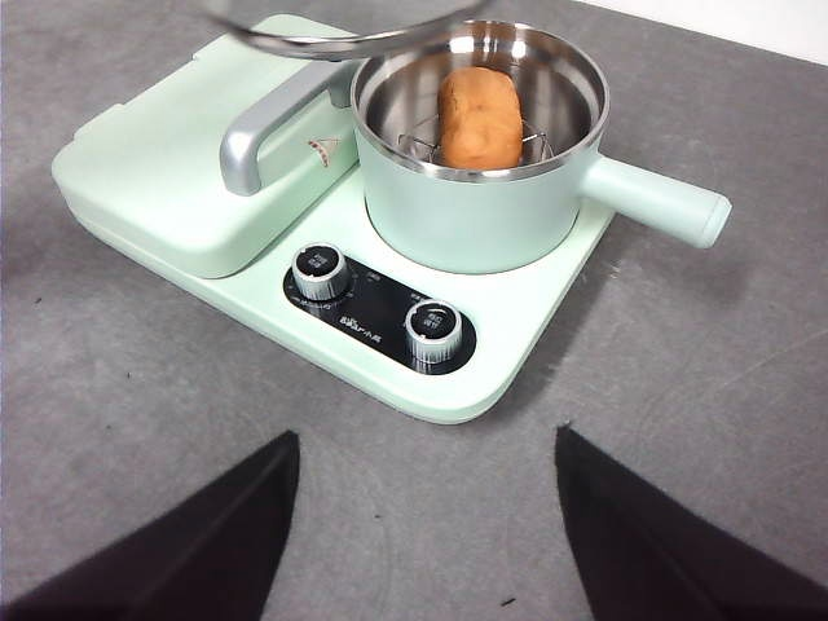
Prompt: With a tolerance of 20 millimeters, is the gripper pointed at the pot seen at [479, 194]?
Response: no

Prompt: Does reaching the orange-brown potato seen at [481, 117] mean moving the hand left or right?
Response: right

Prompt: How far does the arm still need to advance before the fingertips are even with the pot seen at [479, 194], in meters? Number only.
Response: 0.221

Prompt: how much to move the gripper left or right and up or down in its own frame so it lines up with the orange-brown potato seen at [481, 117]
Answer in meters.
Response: 0.034 right, 0.053 up

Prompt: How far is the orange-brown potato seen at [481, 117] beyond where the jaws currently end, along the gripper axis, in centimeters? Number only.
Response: 26.2

